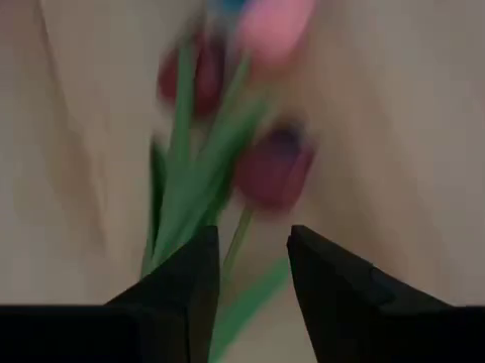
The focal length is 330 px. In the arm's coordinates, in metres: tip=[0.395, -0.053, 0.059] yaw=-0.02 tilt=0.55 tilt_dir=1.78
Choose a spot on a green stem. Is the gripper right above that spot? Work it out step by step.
Green stem: pixel (240, 234)
Spot straight below the gripper: (263, 238)
Offset right in the picture ≈ -0.012 m
Offset up in the picture ≈ 0.003 m
Picture right, in the arm's axes = (cos(yaw), sin(yaw)) = (cos(-0.02), sin(-0.02)) = (1.000, -0.020)
Picture up, in the arm's axes = (-sin(yaw), cos(yaw)) = (0.020, 1.000)
Move = offset right × picture right + offset up × picture up = -0.012 × (1.000, -0.020) + 0.003 × (0.020, 1.000) = (-0.012, 0.003) m
Target = tip + move = (0.395, -0.053) + (-0.012, 0.003) = (0.383, -0.050) m
Length of the move = √((-0.012)² + 0.003²) = 0.012 m
Lined up (within 0.02 m)? 0.012 < 0.02, so yes
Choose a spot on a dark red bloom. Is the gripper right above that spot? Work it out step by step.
Dark red bloom: pixel (273, 170)
Spot straight below the gripper: (263, 238)
Offset right in the picture ≈ 0.005 m
Offset up in the picture ≈ 0.030 m
Picture right, in the arm's axes = (cos(yaw), sin(yaw)) = (cos(-0.02), sin(-0.02)) = (1.000, -0.020)
Picture up, in the arm's axes = (-sin(yaw), cos(yaw)) = (0.020, 1.000)
Move = offset right × picture right + offset up × picture up = 0.005 × (1.000, -0.020) + 0.030 × (0.020, 1.000) = (0.006, 0.030) m
Target = tip + move = (0.395, -0.053) + (0.006, 0.030) = (0.401, -0.023) m
Length of the move = √(0.006² + 0.030²) = 0.031 m
Lined up (within 0.02 m)? 0.031 ≥ 0.02, so no
